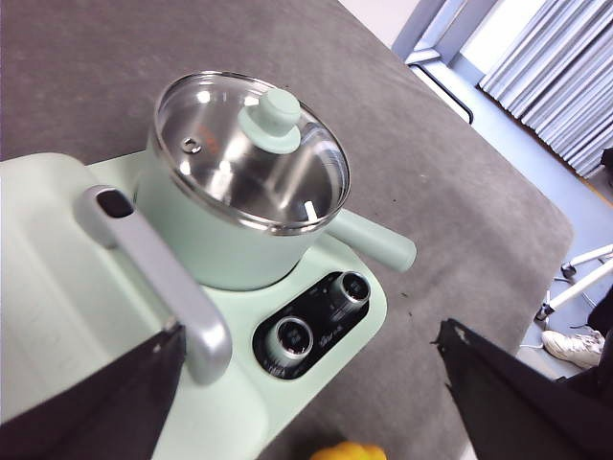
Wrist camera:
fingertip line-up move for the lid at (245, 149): 1.9in left, 0.7in up
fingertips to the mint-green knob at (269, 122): 1.3in left, 1.4in up, 8.1in forward
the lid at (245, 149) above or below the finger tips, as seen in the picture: above
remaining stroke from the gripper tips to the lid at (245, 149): 8.0in
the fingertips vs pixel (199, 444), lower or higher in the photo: higher
